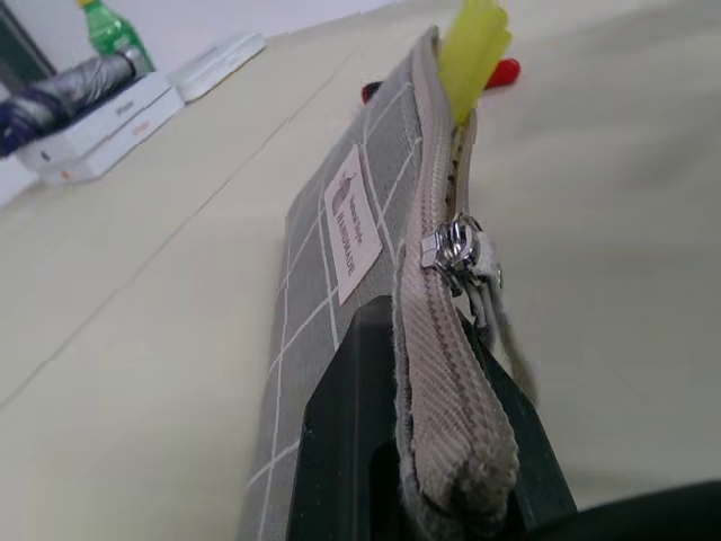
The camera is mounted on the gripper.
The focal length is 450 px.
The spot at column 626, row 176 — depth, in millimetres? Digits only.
187
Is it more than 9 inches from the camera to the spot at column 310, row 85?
Yes.
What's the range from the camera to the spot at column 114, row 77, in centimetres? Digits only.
51.5
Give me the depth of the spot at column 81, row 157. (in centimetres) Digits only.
44.4
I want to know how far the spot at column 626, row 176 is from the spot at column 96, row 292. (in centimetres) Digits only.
30.5
